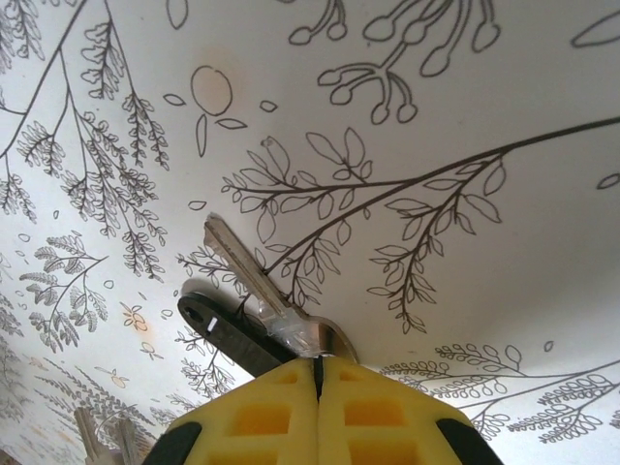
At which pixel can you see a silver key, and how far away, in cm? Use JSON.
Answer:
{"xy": [244, 269], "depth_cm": 9.0}

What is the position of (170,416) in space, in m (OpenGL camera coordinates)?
(-0.065, -0.085, -0.173)

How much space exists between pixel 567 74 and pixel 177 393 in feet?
0.54

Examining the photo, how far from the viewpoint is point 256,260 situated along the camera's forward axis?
9.0cm

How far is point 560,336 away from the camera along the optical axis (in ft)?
0.22

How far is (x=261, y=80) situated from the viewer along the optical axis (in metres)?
0.06

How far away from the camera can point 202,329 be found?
109 millimetres

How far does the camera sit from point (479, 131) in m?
0.06

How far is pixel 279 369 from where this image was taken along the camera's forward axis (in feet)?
0.27

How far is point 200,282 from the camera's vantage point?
0.10 meters

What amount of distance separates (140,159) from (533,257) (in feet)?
0.27

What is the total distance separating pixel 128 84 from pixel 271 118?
3.3 cm

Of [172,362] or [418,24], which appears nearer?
[418,24]

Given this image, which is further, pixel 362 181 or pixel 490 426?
pixel 490 426

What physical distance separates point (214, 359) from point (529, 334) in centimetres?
9.5

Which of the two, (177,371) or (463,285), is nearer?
(463,285)

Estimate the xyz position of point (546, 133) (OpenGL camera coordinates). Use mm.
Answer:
(32, 14, -51)

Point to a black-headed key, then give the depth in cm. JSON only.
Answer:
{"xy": [225, 328], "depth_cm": 10.4}

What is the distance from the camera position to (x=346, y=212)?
72mm
